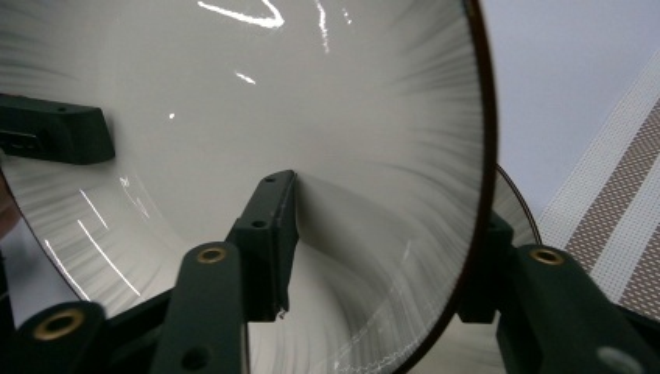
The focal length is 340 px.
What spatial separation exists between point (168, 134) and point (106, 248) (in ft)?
0.204

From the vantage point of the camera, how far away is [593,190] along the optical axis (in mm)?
157

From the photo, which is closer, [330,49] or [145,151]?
[330,49]

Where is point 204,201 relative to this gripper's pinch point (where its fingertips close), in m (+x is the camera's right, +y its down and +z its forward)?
(-0.061, 0.000, 0.028)

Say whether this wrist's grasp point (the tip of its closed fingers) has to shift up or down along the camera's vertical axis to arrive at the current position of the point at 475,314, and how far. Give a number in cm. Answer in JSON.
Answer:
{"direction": "down", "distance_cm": 2.2}

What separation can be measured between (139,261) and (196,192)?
45mm

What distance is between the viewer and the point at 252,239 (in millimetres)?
71

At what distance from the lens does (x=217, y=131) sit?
0.131 metres

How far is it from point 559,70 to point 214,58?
0.216m

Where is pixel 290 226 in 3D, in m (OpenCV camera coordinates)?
(-0.010, 0.011, 0.091)

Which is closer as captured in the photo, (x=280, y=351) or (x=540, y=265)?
(x=540, y=265)

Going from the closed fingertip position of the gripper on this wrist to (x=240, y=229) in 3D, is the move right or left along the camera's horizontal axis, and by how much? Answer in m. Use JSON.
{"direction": "left", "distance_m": 0.028}

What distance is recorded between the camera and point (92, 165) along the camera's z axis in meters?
0.147

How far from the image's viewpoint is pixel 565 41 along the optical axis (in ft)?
0.775

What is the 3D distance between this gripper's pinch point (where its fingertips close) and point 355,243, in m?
0.012

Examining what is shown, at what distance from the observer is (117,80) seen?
0.135 m

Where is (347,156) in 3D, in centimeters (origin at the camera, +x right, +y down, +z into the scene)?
(0.6, -1.0, 10.8)

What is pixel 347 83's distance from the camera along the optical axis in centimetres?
10.2

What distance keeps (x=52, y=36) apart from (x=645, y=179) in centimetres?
25.6

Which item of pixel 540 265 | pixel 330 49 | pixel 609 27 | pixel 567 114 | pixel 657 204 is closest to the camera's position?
pixel 540 265

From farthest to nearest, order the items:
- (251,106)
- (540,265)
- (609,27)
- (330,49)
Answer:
(609,27) → (251,106) → (330,49) → (540,265)

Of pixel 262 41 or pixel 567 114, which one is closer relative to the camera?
pixel 262 41

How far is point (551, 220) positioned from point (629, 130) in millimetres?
73

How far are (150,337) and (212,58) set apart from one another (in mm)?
96

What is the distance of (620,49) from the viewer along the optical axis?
216 mm

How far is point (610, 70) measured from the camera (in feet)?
0.675

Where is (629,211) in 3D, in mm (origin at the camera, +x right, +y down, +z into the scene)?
(131, 11, 147)
